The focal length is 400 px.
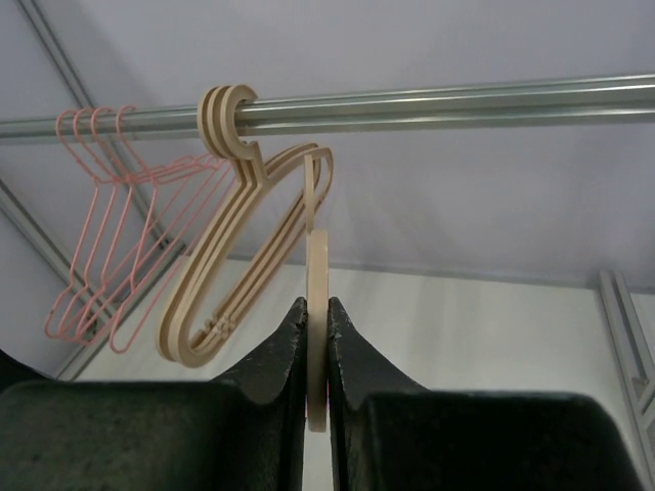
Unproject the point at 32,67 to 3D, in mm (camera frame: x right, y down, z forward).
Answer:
(-567, -350, 762)

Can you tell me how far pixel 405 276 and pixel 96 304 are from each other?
68.9 cm

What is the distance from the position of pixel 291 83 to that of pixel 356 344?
27.50 inches

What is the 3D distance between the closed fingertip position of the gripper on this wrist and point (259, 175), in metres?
0.36

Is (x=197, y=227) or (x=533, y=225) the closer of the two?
(x=533, y=225)

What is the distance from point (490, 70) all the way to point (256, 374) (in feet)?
2.16

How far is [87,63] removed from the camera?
818 millimetres

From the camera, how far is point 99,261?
951 mm

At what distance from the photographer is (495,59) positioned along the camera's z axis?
593mm

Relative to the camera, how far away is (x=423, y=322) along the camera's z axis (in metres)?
0.78

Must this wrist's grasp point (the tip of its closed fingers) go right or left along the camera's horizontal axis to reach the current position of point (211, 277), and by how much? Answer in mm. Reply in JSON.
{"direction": "left", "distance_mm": 116}

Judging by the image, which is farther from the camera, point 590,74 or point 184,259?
point 184,259

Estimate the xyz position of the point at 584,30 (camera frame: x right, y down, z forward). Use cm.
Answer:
(34.9, -29.7, 53.8)

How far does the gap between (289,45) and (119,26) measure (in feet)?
1.12

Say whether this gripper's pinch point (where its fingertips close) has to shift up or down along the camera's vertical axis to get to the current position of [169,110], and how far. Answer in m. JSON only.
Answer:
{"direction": "up", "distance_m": 0.182}

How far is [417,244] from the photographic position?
870mm

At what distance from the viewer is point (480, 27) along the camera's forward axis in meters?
0.57

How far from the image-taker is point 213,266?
413 mm

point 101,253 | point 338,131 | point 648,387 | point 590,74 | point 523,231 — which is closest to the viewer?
point 338,131

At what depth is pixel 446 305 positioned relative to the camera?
2.639 ft

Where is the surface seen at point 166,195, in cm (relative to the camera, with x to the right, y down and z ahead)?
(-41.3, -13.6, 102.4)

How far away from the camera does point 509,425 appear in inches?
1.25

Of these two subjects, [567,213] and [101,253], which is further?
[101,253]

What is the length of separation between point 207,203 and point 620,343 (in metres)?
0.88

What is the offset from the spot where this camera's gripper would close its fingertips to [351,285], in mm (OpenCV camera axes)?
(57, 62, 747)

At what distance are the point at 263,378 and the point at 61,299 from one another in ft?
3.10

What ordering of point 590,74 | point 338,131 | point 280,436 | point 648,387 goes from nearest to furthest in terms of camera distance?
point 280,436 → point 338,131 → point 648,387 → point 590,74
